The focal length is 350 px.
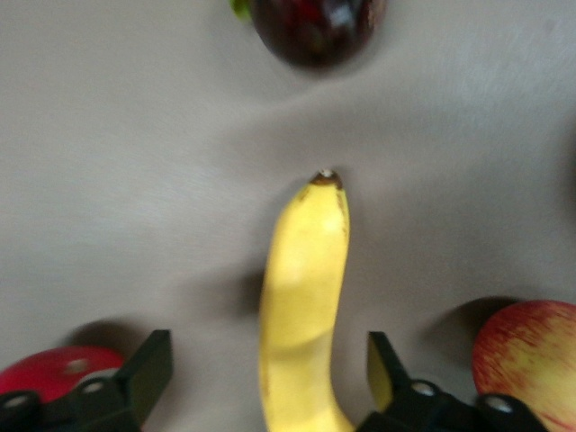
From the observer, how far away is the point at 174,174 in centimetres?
18.5

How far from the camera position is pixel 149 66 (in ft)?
0.581

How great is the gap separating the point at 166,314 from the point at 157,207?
0.061 metres

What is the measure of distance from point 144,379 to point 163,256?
0.264 ft

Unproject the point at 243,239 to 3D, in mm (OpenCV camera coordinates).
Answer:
(-26, 11, 191)

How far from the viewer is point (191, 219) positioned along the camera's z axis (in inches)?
7.45

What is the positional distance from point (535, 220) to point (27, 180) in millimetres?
276

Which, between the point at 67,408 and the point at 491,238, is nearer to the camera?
the point at 67,408

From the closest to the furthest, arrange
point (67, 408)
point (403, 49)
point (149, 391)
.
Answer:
1. point (67, 408)
2. point (149, 391)
3. point (403, 49)

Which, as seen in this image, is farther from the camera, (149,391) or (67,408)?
(149,391)

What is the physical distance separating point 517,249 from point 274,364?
144 millimetres

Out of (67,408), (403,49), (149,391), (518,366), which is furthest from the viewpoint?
(403,49)

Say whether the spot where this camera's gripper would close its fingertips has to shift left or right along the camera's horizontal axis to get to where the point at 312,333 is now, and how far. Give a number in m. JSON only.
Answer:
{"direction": "right", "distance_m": 0.020}

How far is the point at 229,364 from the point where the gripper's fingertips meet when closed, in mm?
51

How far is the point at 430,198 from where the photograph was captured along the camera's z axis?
18.6 centimetres

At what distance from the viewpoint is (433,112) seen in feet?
0.586

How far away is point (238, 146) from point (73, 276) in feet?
0.389

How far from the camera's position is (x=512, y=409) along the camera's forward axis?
0.095 meters

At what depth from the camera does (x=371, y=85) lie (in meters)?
0.177

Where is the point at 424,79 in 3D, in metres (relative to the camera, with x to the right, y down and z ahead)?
(0.068, -0.071, 0.176)

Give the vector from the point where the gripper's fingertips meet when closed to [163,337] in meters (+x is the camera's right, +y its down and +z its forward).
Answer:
(-0.042, -0.014, -0.021)

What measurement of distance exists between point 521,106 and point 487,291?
0.327 ft

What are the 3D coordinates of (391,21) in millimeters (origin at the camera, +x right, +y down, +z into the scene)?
(50, -99, 172)

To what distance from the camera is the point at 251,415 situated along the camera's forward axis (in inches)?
8.16

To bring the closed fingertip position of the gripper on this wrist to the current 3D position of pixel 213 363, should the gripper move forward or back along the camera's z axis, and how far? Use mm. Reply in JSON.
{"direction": "forward", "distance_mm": 38}

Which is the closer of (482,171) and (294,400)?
(294,400)

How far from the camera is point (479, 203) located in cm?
18.5
